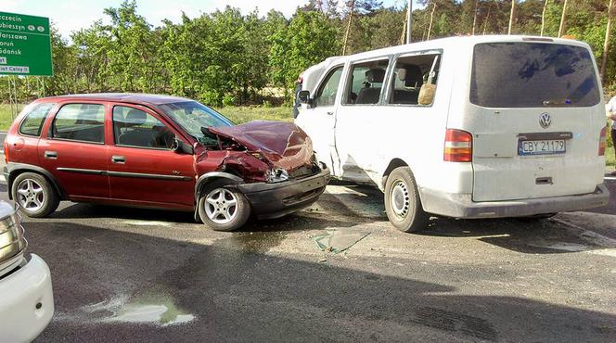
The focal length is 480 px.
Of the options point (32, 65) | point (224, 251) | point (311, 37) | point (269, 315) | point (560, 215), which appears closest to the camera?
point (269, 315)

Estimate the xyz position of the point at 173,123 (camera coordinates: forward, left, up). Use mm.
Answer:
(5738, 1602, 567)

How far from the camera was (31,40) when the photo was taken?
17.6 metres

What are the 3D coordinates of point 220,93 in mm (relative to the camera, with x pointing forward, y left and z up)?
(37406, 6784, 6066)

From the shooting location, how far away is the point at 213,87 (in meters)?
37.0

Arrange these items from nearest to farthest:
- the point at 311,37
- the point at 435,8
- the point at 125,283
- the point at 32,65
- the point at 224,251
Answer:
the point at 125,283
the point at 224,251
the point at 32,65
the point at 311,37
the point at 435,8

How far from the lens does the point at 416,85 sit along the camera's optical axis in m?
5.77

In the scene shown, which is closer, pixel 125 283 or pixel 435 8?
pixel 125 283

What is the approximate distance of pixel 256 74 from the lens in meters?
40.8

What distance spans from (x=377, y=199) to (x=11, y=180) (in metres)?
5.06

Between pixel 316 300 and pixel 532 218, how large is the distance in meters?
3.45

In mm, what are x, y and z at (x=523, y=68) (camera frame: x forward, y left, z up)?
(4684, -2090, 1002)

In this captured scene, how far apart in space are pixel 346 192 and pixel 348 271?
11.6 feet

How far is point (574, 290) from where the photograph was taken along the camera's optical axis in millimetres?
3961

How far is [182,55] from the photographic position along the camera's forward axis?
118ft

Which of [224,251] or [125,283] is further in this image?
[224,251]

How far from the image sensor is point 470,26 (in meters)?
52.7

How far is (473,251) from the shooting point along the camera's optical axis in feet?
16.2

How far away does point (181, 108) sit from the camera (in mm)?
6230

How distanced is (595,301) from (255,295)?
266 cm

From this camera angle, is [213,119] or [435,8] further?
[435,8]

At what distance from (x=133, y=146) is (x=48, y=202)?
146 cm

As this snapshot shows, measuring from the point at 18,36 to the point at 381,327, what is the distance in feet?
61.2
